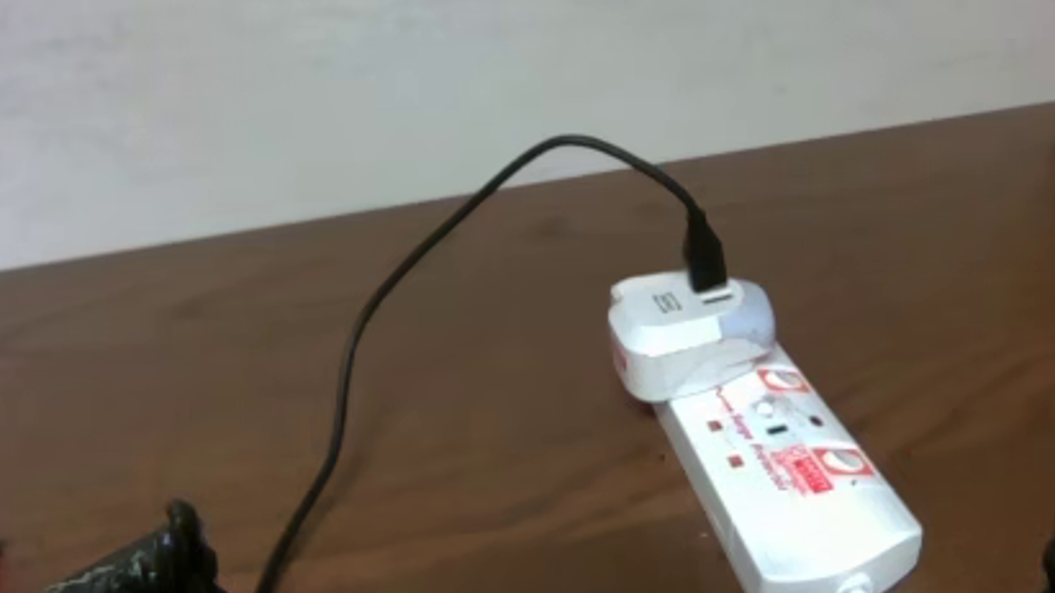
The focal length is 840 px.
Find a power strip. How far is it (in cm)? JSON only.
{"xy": [814, 524], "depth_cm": 28.6}
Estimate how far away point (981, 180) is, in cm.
58.1
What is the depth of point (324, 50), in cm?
55.1
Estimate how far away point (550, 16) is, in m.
0.578
